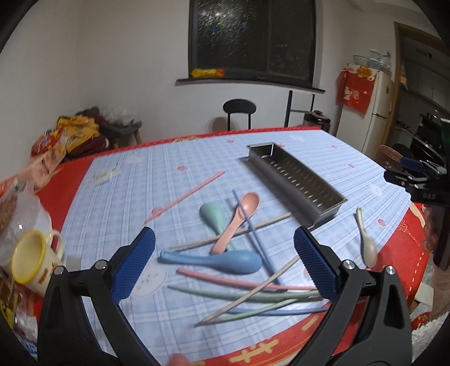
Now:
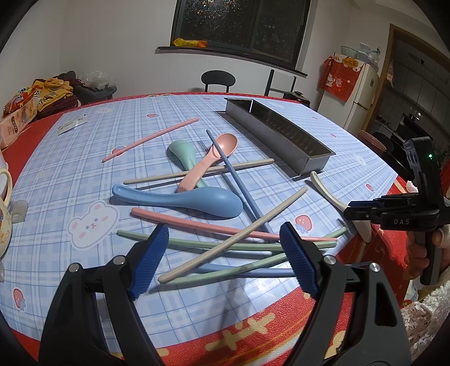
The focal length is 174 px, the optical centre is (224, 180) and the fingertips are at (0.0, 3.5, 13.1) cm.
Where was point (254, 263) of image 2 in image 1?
[268, 306]
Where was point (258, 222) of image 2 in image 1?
[273, 276]
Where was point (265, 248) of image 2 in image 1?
[276, 296]
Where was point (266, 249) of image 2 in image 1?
[277, 296]
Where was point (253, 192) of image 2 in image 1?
[271, 249]
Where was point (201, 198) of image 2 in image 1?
[230, 259]
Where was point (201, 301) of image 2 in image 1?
[229, 331]
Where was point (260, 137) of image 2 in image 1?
[280, 187]
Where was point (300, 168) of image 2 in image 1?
[314, 219]
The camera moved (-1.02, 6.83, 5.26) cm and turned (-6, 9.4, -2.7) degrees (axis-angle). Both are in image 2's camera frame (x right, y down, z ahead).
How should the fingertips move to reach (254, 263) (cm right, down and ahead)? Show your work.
In image 1: (268, 306)
Lens distortion: too large to triangulate
Depth by eye ≈ 13.8 cm
Right of the camera ≈ 2.6 cm
Down from the camera ≈ 7.2 cm
From the fingertips = (right, down, depth) - fingertips = (2.6, 7.2, 13.8) - (0.0, 3.5, 13.1) = (2.6, 3.7, 0.7) cm
Between the fingers? no
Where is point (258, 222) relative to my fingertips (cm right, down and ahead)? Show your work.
In image 1: (273, 276)
Lens distortion: too large to triangulate
Depth by eye ≈ 16.4 cm
Right of the camera = (x - centre x) · depth / focal length = (258 - 224) · 16.4 / 174 = 3.2 cm
Down from the camera = (y - centre y) · depth / focal length = (222 - 180) · 16.4 / 174 = 4.0 cm
From the fingertips = (right, down, depth) - fingertips = (3.2, 4.0, 16.4) - (0.0, 3.5, 13.1) = (3.2, 0.5, 3.3) cm
Between the fingers? no
